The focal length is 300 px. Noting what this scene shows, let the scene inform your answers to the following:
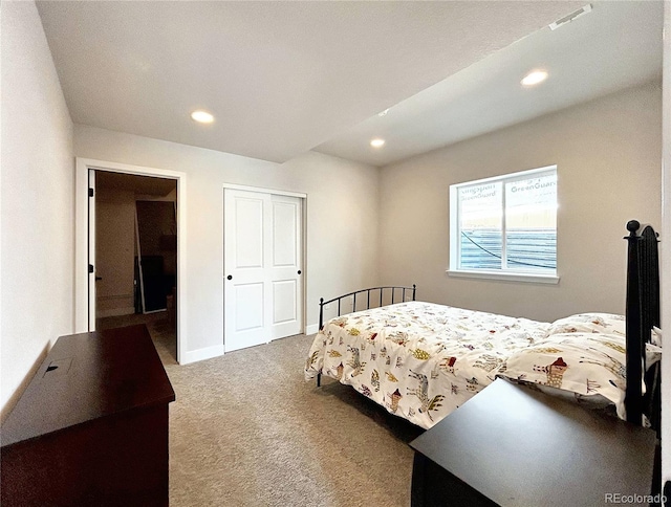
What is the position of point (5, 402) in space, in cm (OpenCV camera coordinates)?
(-110, 50, 99)

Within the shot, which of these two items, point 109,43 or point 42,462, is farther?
point 109,43

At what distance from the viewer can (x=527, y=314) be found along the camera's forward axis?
316 cm

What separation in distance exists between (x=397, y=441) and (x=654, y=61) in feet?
10.6

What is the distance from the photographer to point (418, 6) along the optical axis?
133 cm

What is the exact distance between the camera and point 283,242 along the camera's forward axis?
159 inches

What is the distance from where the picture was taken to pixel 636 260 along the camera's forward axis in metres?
1.05

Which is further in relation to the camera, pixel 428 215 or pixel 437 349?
pixel 428 215

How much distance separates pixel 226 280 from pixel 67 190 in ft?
5.48

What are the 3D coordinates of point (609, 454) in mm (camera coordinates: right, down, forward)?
(793, 581, 859)

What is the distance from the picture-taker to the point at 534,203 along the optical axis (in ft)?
10.7

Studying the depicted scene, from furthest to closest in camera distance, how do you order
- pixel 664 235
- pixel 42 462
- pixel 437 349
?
pixel 437 349
pixel 42 462
pixel 664 235

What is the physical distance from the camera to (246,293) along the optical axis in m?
3.71

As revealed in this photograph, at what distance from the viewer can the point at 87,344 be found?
5.53 feet

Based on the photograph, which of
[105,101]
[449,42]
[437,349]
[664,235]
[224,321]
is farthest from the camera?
[224,321]

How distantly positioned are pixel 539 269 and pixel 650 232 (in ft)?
6.61

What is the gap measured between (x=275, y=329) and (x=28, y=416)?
3.11m

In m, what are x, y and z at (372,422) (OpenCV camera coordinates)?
(0.27, 1.23, 2.15)

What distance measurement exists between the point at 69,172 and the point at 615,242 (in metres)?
4.66

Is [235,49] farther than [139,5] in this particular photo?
Yes

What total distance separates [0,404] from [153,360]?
51cm

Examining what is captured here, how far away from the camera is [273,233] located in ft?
12.9

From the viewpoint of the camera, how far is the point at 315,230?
4230 millimetres
